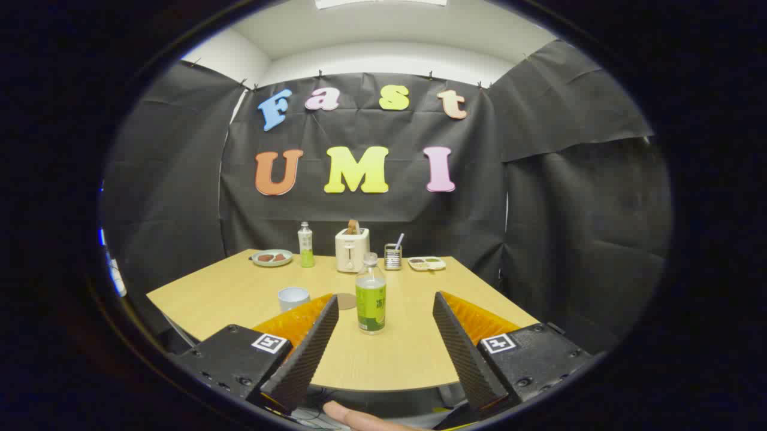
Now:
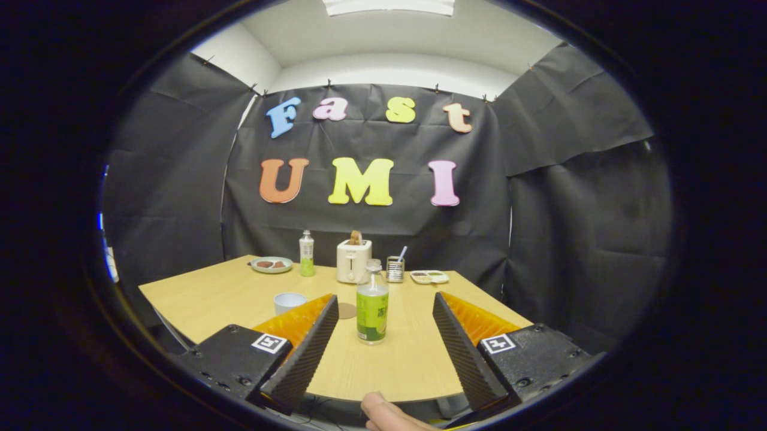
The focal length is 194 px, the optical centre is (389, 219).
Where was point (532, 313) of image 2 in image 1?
[528, 299]
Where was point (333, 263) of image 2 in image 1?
[332, 253]
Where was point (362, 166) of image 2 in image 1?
[357, 155]
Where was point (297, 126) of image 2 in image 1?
[289, 118]
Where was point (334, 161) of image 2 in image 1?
[328, 151]
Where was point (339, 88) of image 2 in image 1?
[331, 78]
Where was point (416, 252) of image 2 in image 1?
[413, 238]
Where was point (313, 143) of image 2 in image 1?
[306, 134]
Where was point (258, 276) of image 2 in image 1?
[260, 270]
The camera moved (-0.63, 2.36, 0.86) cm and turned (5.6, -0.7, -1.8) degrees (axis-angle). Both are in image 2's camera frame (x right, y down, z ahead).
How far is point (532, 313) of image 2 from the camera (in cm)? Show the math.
Same point in image 1: (528, 299)
Lens distortion: too large to triangulate
Depth by eye ~ 68.6 cm
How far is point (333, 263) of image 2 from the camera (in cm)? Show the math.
Same point in image 1: (332, 253)
Lens distortion: too large to triangulate
Depth by eye ~ 97.7 cm
